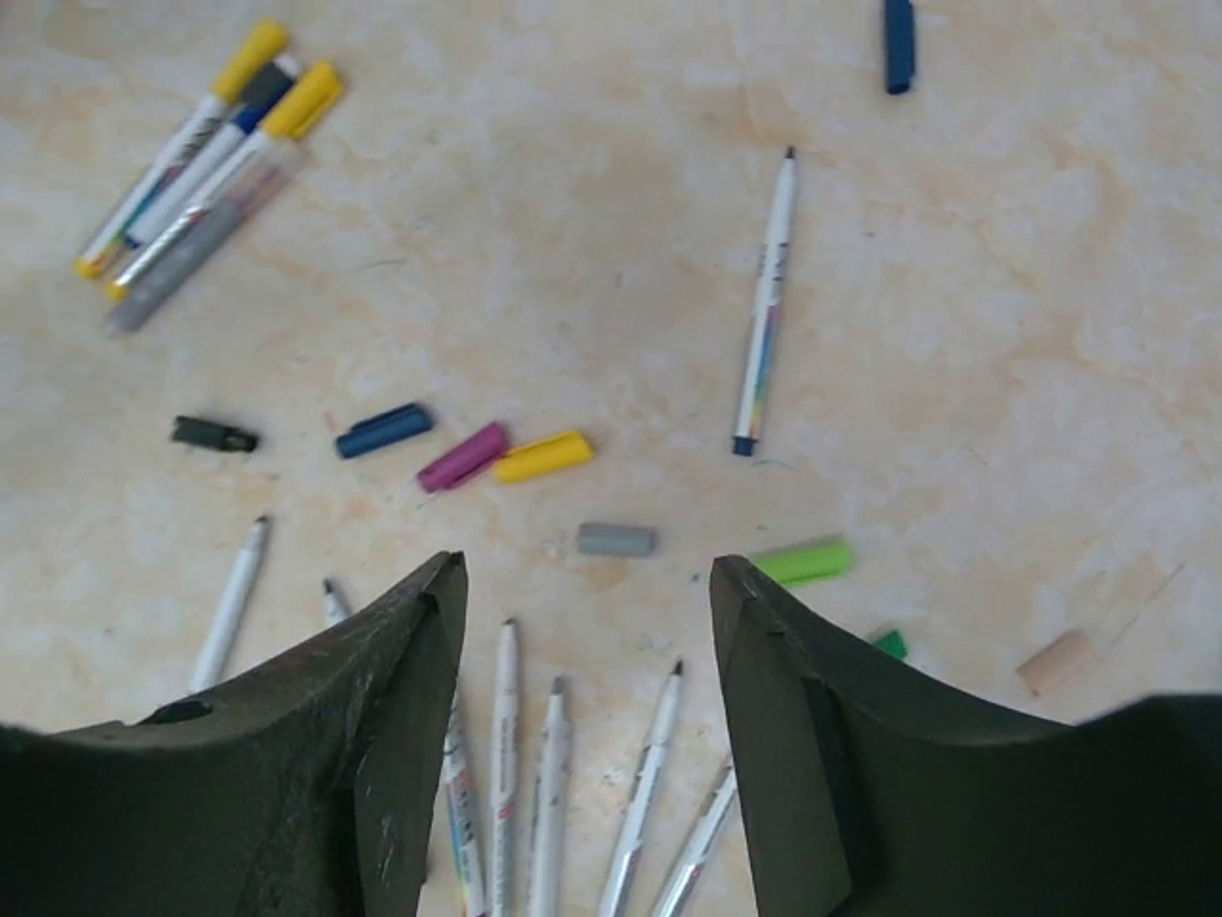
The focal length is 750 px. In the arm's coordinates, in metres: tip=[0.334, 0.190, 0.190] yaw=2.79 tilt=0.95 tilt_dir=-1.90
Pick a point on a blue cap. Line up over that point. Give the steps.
Blue cap: pixel (405, 421)
Where the gripper would land: (609, 543)
Gap right in the image ≈ -0.087 m
Gap up in the image ≈ 0.050 m
Image right, in the arm's axes = (cos(yaw), sin(yaw)) = (cos(2.79), sin(2.79)) = (-0.939, 0.344)
Image up, in the arm's axes = (-sin(yaw), cos(yaw)) = (-0.344, -0.939)
Move = gap right × image right + gap up × image up = -0.087 × (-0.939, 0.344) + 0.050 × (-0.344, -0.939) = (0.064, -0.077) m
Goal = tip + move = (0.334, 0.190) + (0.064, -0.077) = (0.398, 0.113) m
Distance to move = √(0.064² + (-0.077)²) = 0.100 m
Lined up already (within 0.02 m)? 0.100 ≥ 0.02, so no
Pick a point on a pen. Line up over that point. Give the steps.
Pen: pixel (766, 319)
Where the gripper would land: (609, 543)
Gap right in the image ≈ 0.066 m
Gap up in the image ≈ 0.094 m
Image right, in the arm's axes = (cos(yaw), sin(yaw)) = (cos(2.79), sin(2.79)) = (-0.939, 0.344)
Image up, in the arm's axes = (-sin(yaw), cos(yaw)) = (-0.344, -0.939)
Move = gap right × image right + gap up × image up = 0.066 × (-0.939, 0.344) + 0.094 × (-0.344, -0.939) = (-0.094, -0.066) m
Goal = tip + move = (0.334, 0.190) + (-0.094, -0.066) = (0.240, 0.124) m
Distance to move = √((-0.094)² + (-0.066)²) = 0.115 m
Lined up already (within 0.02 m)? 0.115 ≥ 0.02, so no
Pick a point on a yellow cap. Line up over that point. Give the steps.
Yellow cap: pixel (562, 449)
Where the gripper would land: (609, 543)
Gap right in the image ≈ -0.020 m
Gap up in the image ≈ 0.038 m
Image right, in the arm's axes = (cos(yaw), sin(yaw)) = (cos(2.79), sin(2.79)) = (-0.939, 0.344)
Image up, in the arm's axes = (-sin(yaw), cos(yaw)) = (-0.344, -0.939)
Move = gap right × image right + gap up × image up = -0.020 × (-0.939, 0.344) + 0.038 × (-0.344, -0.939) = (0.006, -0.043) m
Goal = tip + move = (0.334, 0.190) + (0.006, -0.043) = (0.340, 0.147) m
Distance to move = √(0.006² + (-0.043)²) = 0.043 m
Lined up already (within 0.02 m)? 0.043 ≥ 0.02, so no
